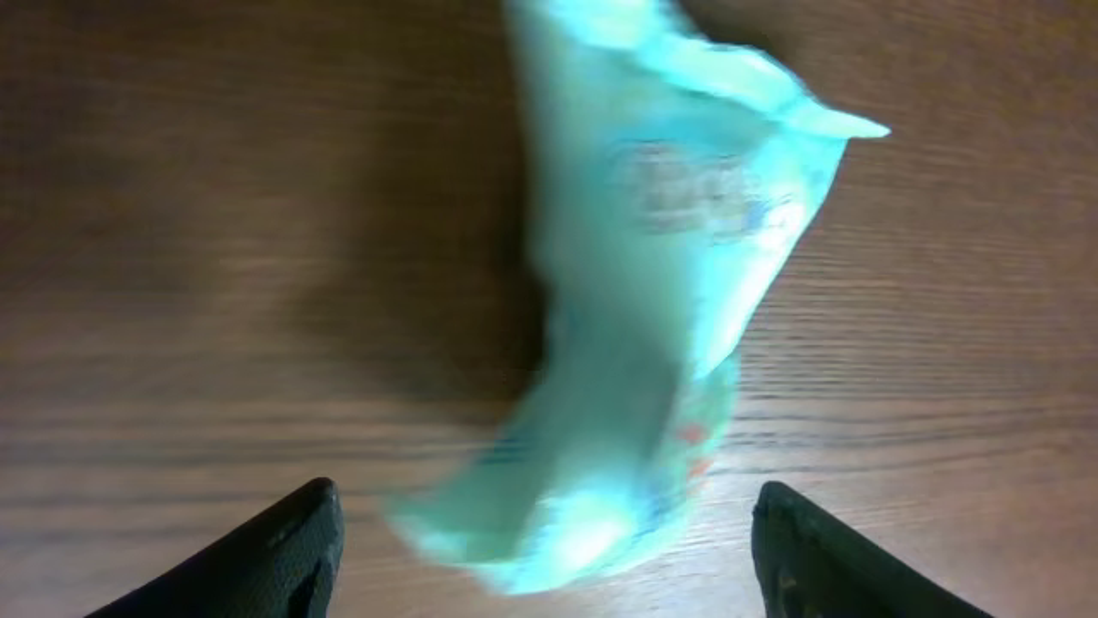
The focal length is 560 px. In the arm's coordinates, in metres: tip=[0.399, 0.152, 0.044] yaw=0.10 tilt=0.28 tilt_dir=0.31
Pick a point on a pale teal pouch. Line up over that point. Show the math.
Pale teal pouch: pixel (688, 143)
Where the gripper would land: (490, 374)
Offset right in the image ≈ 0.033 m
Offset up in the image ≈ 0.058 m
Image right, in the arm's axes = (cos(yaw), sin(yaw)) = (cos(0.10), sin(0.10)) = (0.995, 0.100)
Image up, in the arm's axes = (-sin(yaw), cos(yaw)) = (-0.100, 0.995)
Move = offset right × image right + offset up × image up = 0.033 × (0.995, 0.100) + 0.058 × (-0.100, 0.995) = (0.027, 0.061) m
New position = tip + move = (0.399, 0.152) + (0.027, 0.061) = (0.426, 0.213) m
Distance to move = √(0.027² + 0.061²) = 0.067 m
Lined up to begin with (within 0.02 m)? 0.067 ≥ 0.02, so no
